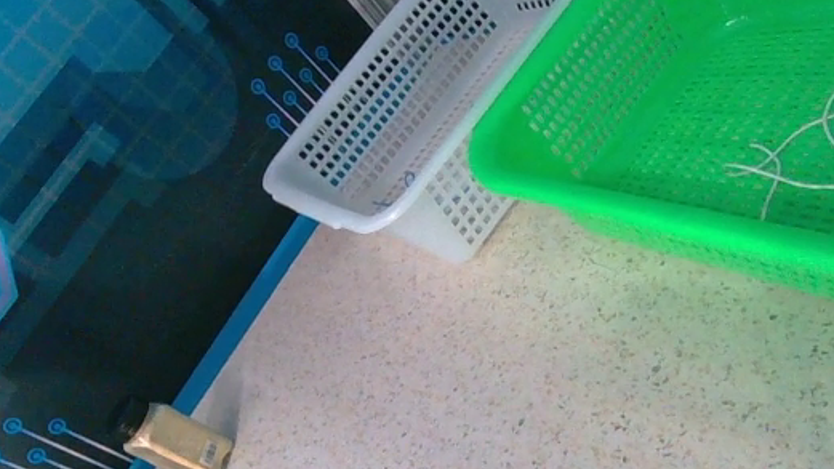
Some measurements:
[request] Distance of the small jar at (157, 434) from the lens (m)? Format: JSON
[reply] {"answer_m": 0.526}
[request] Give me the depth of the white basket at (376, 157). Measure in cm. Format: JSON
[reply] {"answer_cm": 65.7}
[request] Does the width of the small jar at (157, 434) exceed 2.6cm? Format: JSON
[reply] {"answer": true}
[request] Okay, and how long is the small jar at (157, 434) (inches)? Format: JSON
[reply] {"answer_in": 4.3}
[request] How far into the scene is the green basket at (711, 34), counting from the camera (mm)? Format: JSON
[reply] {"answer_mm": 446}
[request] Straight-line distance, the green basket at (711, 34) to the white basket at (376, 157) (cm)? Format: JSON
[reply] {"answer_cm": 32.3}
